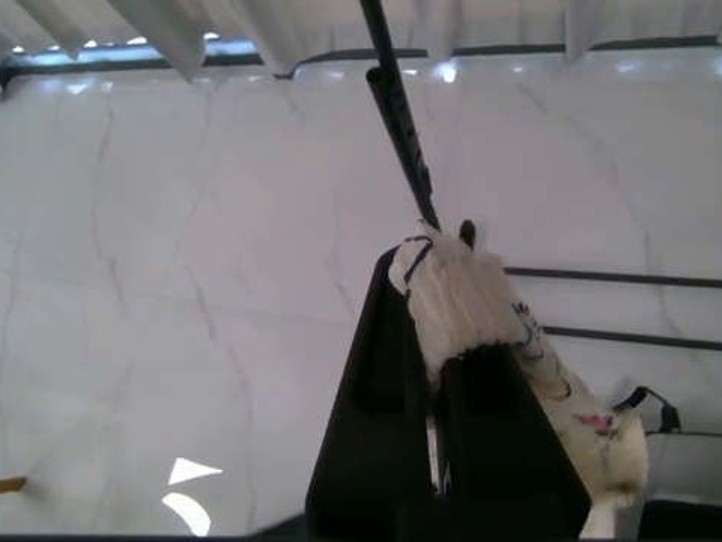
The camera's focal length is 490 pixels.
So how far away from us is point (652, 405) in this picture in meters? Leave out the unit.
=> 0.99
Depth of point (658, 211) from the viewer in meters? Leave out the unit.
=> 1.15
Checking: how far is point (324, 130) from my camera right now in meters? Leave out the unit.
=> 1.56
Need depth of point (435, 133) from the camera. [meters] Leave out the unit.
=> 1.43
